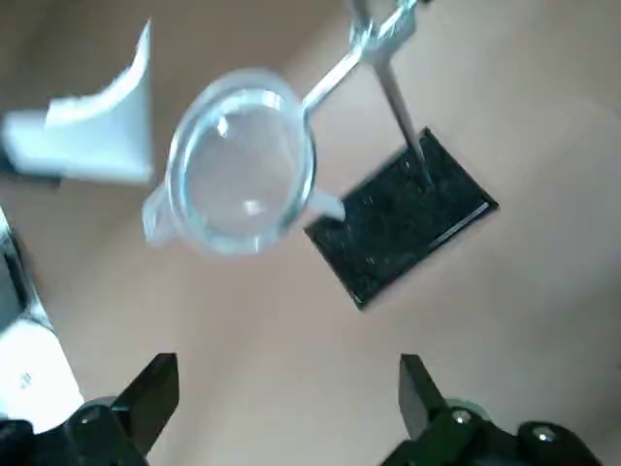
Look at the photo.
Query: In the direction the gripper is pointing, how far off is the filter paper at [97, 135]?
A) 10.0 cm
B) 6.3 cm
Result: B
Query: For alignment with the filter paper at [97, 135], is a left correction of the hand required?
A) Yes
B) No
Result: A
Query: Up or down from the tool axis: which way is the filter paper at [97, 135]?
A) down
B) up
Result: B
